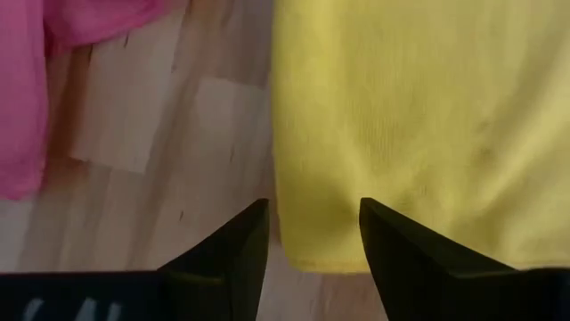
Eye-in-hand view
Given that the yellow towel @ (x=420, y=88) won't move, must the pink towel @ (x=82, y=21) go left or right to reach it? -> right
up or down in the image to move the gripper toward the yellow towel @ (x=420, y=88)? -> up
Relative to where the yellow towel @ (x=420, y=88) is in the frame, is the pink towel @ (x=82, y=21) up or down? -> up
